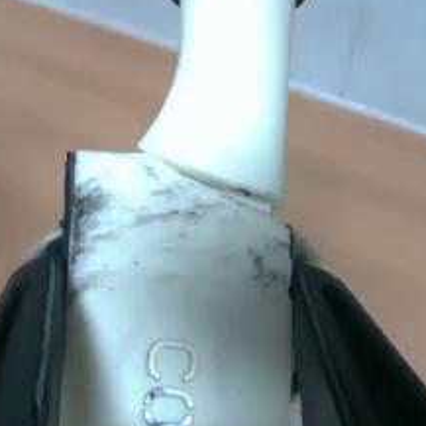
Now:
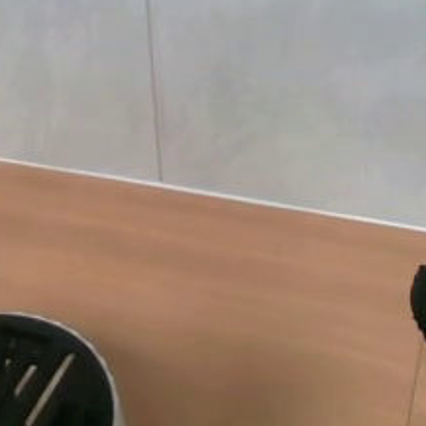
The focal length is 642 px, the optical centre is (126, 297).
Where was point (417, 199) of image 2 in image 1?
out of view
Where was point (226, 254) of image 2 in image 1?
[399, 187]
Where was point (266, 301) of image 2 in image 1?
out of view
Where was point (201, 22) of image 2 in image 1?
out of view
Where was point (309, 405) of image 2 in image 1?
out of view
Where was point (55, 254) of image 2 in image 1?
hidden
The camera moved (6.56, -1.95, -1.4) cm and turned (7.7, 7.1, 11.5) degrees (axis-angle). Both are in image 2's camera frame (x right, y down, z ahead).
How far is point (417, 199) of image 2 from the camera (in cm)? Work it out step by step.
Same point in image 1: out of view, so can't triangulate
Depth ≈ 63.1 cm
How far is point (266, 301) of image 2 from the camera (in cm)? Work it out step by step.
Same point in image 1: out of view, so can't triangulate
Depth ≈ 62.9 cm
